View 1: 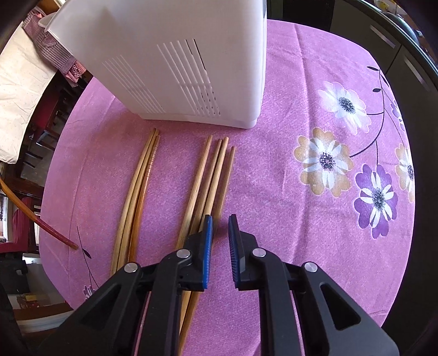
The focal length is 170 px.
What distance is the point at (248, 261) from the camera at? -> 8 cm
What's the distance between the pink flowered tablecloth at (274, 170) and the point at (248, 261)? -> 8 cm
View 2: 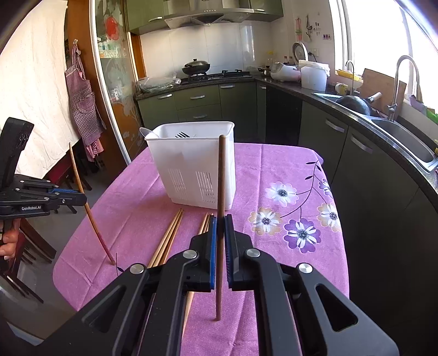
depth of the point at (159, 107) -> 162 cm
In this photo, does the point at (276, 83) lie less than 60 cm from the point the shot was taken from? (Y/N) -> N
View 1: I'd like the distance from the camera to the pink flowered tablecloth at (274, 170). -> 14 cm
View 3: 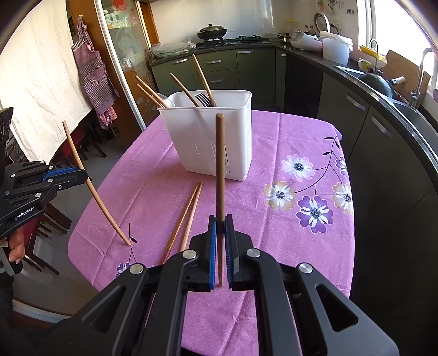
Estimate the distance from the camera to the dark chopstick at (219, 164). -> 11 cm
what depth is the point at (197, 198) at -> 31 cm
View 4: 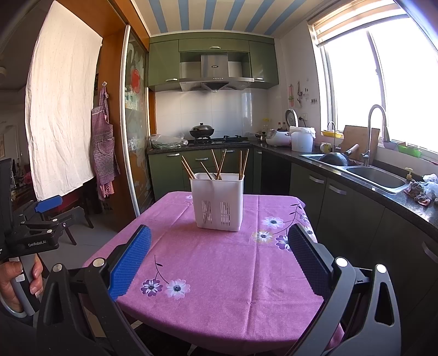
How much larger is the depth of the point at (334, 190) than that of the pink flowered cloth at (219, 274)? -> 37 cm
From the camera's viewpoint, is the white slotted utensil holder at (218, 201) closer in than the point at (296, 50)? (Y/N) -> Y
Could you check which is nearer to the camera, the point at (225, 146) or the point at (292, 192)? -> the point at (292, 192)
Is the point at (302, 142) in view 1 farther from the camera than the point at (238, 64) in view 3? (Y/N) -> N
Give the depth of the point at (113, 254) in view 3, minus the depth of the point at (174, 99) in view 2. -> -132 cm
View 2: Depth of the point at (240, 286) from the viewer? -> 7 cm
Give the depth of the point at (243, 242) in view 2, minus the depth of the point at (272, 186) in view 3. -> -22 cm
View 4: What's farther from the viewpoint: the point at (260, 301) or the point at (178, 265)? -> the point at (178, 265)
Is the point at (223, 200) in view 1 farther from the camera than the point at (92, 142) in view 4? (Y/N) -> N
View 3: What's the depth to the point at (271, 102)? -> 176 cm
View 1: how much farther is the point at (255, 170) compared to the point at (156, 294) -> 9 cm
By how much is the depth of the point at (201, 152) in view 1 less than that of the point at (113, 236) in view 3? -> 13 cm
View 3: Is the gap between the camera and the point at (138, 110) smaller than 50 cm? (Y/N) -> N
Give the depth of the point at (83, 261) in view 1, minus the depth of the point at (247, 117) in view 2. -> -166 cm
